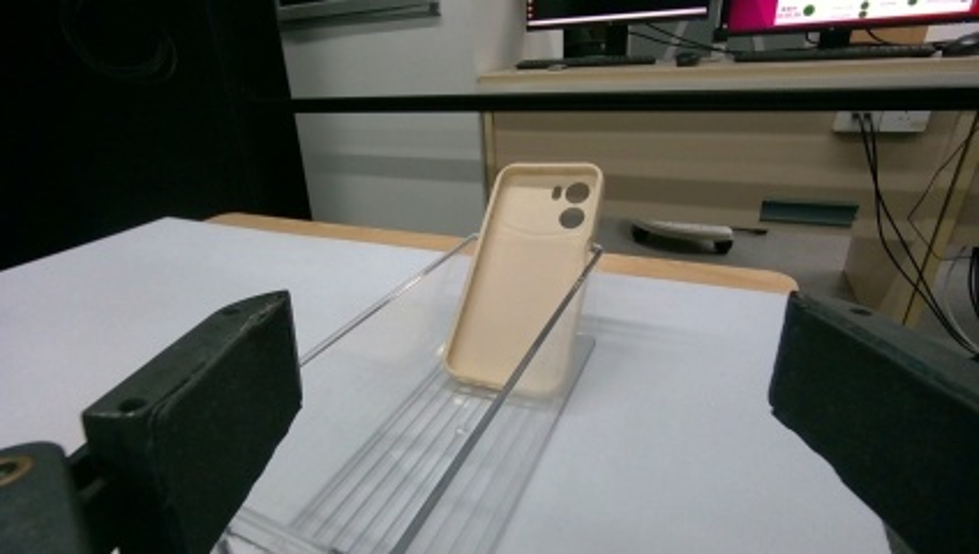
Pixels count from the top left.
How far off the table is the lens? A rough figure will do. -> 193 mm.
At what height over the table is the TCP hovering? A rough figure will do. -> 142 mm.
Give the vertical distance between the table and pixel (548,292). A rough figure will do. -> 50 mm.
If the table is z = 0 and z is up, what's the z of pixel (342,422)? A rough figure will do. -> 21 mm.
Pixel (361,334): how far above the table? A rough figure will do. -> 61 mm.
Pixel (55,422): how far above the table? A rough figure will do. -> 0 mm.
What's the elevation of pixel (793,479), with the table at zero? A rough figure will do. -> 0 mm.
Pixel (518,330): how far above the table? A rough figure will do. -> 31 mm.
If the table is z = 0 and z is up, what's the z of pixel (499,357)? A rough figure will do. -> 18 mm.
